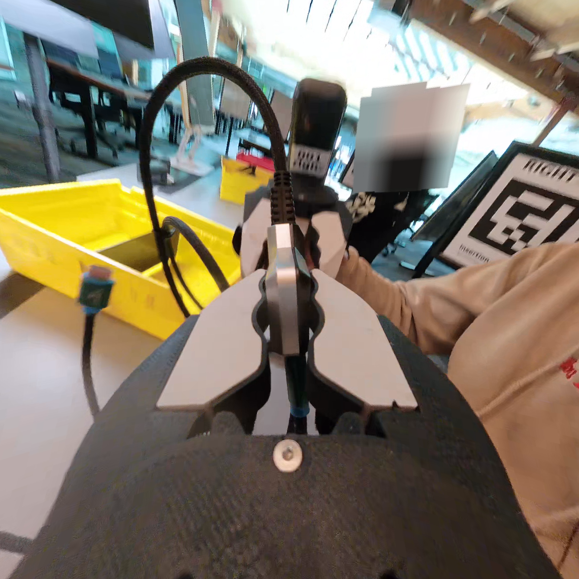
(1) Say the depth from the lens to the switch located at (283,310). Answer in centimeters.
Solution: 10.3 centimeters
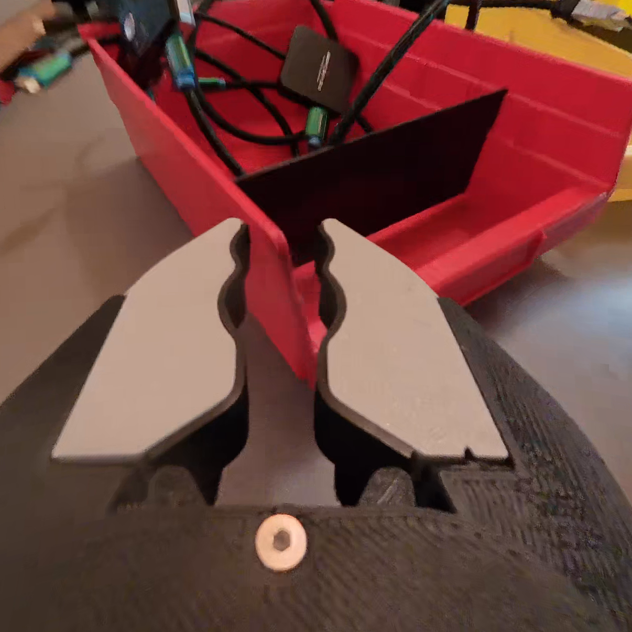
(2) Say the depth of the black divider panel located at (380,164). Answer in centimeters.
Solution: 22.8 centimeters
